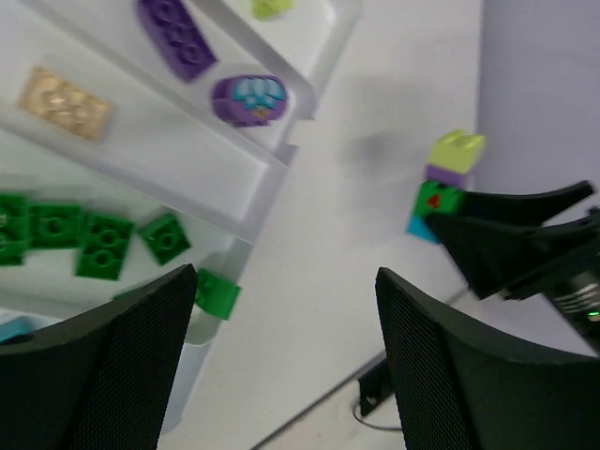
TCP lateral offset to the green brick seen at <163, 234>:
Left by 10.5 cm
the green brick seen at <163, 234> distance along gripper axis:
10.2 cm
